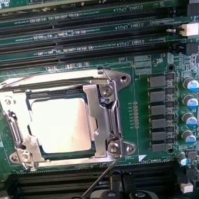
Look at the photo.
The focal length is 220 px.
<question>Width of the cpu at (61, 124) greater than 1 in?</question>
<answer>Yes.</answer>
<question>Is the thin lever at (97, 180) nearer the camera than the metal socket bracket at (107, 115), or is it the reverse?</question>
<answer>The metal socket bracket.</answer>
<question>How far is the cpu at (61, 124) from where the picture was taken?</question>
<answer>15.6 cm.</answer>
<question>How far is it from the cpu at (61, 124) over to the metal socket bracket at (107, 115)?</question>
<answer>3.3 cm.</answer>
